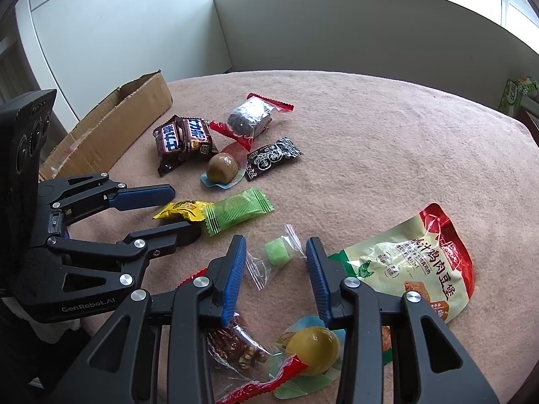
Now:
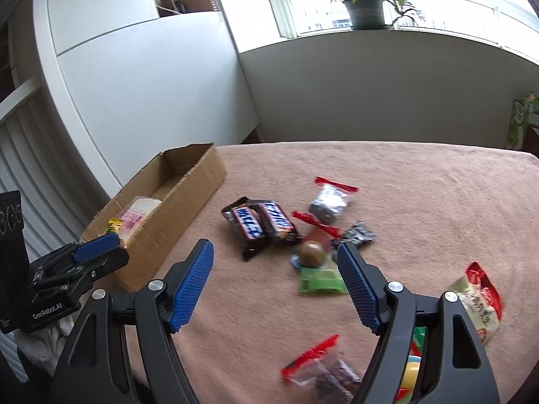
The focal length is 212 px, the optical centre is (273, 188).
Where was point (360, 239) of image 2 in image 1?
[280, 155]
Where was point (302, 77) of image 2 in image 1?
[277, 22]
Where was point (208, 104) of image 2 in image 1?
[176, 44]
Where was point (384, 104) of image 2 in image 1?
[362, 54]
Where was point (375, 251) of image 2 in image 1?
[298, 171]
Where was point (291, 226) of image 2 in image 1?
[207, 139]
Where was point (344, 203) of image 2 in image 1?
[265, 114]
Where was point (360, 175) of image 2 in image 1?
[303, 97]
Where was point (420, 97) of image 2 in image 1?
[402, 52]
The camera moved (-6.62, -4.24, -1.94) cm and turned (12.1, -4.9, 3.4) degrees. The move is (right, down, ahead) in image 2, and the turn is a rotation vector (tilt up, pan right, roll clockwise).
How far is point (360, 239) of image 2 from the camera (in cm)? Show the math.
Same point in image 1: (280, 155)
Lens distortion: too large to triangulate
Estimated depth ≈ 19.3 cm
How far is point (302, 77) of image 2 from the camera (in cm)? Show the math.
Same point in image 1: (277, 22)
Lens distortion: too large to triangulate
Estimated depth ≈ 68.1 cm
